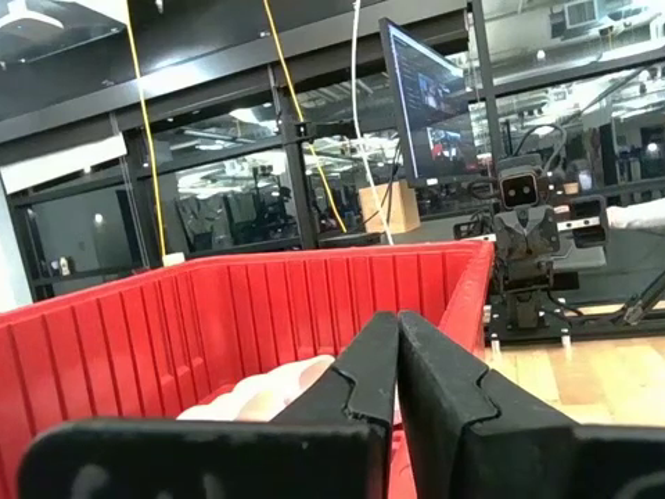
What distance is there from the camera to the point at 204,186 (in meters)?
3.883

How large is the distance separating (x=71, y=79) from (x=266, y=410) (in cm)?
402.2

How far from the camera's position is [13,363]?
0.427 m

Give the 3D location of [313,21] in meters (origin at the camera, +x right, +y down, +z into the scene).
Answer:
(-0.118, -1.481, 2.926)

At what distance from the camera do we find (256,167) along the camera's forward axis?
146.25 inches

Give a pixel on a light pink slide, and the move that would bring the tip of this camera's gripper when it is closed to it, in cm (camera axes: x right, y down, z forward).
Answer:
[254, 397], offset (-10.6, 15.1, 41.3)

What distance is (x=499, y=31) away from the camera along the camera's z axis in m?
3.164

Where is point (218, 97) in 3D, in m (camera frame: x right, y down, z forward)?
(-0.848, -1.132, 3.397)

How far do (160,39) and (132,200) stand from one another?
1.257 meters

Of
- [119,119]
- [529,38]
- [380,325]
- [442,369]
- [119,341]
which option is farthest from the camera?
[119,119]

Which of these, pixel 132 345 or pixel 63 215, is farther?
pixel 63 215

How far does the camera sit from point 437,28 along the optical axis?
277.2 cm

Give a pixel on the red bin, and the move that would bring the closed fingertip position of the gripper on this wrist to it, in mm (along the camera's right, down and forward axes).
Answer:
(184, 333), offset (-226, 100, 542)

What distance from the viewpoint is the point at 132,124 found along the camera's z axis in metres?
3.646

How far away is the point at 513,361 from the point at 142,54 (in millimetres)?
3559

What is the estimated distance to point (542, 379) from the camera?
23.49 inches

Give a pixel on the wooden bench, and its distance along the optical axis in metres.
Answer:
(657, 374), 0.545 metres

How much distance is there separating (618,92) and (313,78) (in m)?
2.180

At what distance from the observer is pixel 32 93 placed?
3.789m

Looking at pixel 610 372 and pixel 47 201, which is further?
pixel 47 201
